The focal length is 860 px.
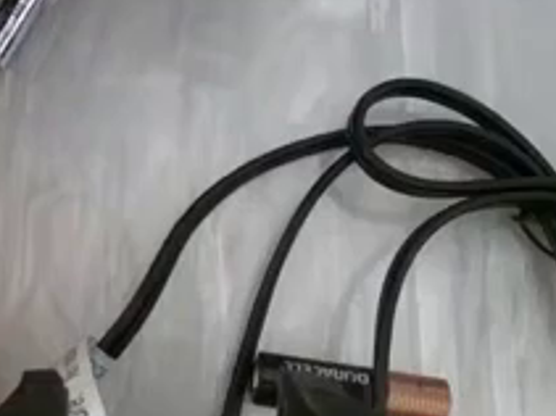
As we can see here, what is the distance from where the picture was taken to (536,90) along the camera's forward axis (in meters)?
0.261

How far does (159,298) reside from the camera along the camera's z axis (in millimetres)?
235

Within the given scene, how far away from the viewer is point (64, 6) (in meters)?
0.248

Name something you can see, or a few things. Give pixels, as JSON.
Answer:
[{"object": "copper-ended battery", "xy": [362, 390]}]

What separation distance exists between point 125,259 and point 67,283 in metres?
0.018

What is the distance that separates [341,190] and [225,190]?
3.2cm

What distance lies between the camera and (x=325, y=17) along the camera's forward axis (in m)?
0.258

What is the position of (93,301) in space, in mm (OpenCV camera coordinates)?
(-51, 26, 233)

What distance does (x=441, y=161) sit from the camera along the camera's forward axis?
0.252m

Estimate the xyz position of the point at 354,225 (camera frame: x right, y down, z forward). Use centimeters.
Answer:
(2.0, 0.5, 24.6)

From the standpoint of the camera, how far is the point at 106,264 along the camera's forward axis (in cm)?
23.6

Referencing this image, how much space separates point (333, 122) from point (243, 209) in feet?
0.117

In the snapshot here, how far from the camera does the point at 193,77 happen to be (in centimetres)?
24.9

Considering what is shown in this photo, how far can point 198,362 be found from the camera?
23.2 cm

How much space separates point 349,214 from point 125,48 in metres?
0.079
